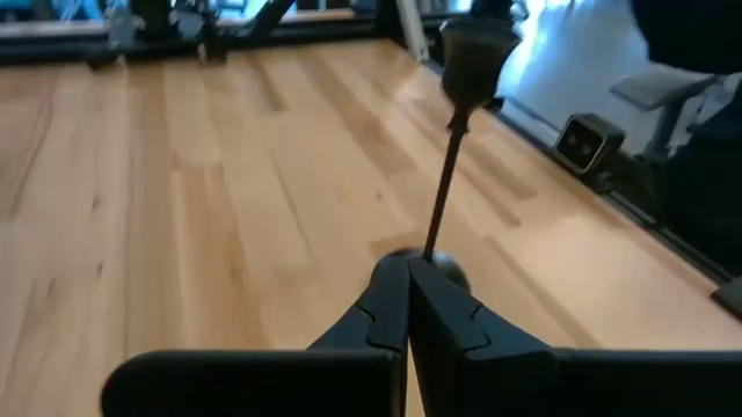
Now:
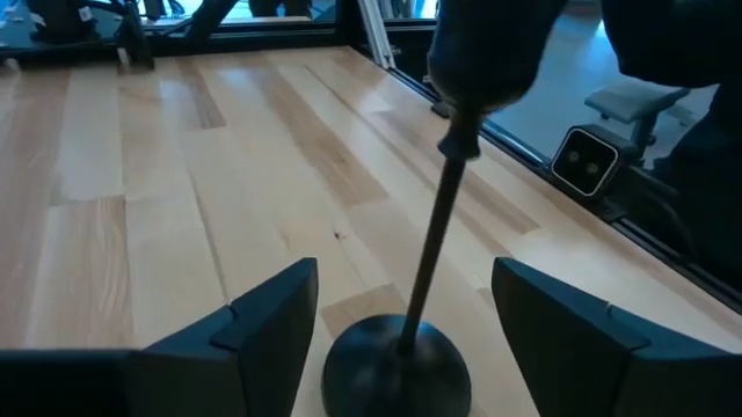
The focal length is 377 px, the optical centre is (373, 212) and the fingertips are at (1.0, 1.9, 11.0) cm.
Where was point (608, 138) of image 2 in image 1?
[598, 125]
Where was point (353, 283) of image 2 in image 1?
[391, 227]
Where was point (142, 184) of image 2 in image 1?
[233, 155]
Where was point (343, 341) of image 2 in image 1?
[383, 260]
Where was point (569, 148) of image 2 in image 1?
[569, 133]
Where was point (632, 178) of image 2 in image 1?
[620, 159]
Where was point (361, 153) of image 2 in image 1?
[396, 135]
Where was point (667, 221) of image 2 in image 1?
[647, 195]
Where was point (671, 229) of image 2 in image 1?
[651, 201]
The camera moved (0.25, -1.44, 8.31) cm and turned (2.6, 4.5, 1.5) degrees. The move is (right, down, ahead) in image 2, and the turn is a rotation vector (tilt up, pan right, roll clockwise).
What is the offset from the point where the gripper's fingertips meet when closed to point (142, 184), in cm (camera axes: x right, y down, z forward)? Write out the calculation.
Match in image 1: (233, 155)
Lens distortion: small
Without the rotation = (233, 155) rotated by (-2.6, -4.5, -1.5) degrees = (198, 175)
Disparity in x = 198 - 142 = 56 px
Pixels from centre = 198 - 373 = -175 px
Depth = (focal length * move right - pixels from centre * move ahead) / disparity = (377 * 0.25 - (-175) * 8.31) / 56 = (94.25 - (-1454.25)) / 56 = 1548.5 / 56 = 27.7 cm
Right of the camera ≈ -17.2 cm
Down from the camera ≈ -2.0 cm
Offset = (right, down, depth) - fingertips = (-17.2, -2.0, 27.7) - (1.0, 1.9, 11.0) = (-18.2, -3.9, 16.7) cm
Between the fingers? no
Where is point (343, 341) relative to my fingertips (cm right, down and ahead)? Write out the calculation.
Match in image 1: (383, 260)
Lens distortion: small
Without the rotation = (383, 260) rotated by (-2.6, -4.5, -1.5) degrees = (355, 278)
Disparity in y = 278 - 341 = -63 px
Pixels from centre = 278 - 212 = 66 px
Depth = (focal length * move down - pixels from centre * move ahead) / disparity = (377 * (-1.44) - 66 * 8.31) / (-63) = (-542.88 - 548.46) / (-63) = -1091.34 / (-63) = 17.3 cm
Right of the camera = (x - centre x) * depth / focal length = (343 - 373) * 17.3 / 377 = -1.4 cm
Down from the camera = (y - centre y) * depth / focal length = (341 - 212) * 17.3 / 377 = 5.9 cm
Offset = (right, down, depth) - fingertips = (-1.4, 5.9, 17.3) - (1.0, 1.9, 11.0) = (-2.4, 4.0, 6.3) cm
Between the fingers? no
